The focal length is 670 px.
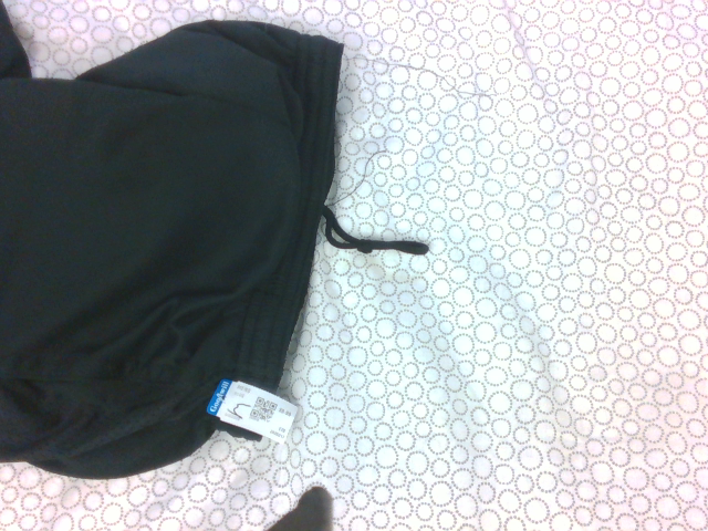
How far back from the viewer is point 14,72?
1.509 ft

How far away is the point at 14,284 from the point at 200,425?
135mm

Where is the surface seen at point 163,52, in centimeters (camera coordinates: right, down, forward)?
(-12.2, -13.1, 42.9)

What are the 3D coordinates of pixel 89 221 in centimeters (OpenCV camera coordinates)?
(-15.8, -2.2, 40.0)

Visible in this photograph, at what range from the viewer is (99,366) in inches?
15.25

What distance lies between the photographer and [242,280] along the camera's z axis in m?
0.410

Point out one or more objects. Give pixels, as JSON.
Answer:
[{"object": "black garment", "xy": [143, 245]}]

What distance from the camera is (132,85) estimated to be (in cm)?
42.2

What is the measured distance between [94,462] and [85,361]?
62 millimetres

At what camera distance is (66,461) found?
397mm

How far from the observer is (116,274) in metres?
0.386

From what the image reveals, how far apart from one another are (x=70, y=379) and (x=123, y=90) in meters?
0.176

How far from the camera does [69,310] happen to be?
1.260ft

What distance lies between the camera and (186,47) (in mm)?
426

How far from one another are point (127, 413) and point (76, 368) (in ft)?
0.125
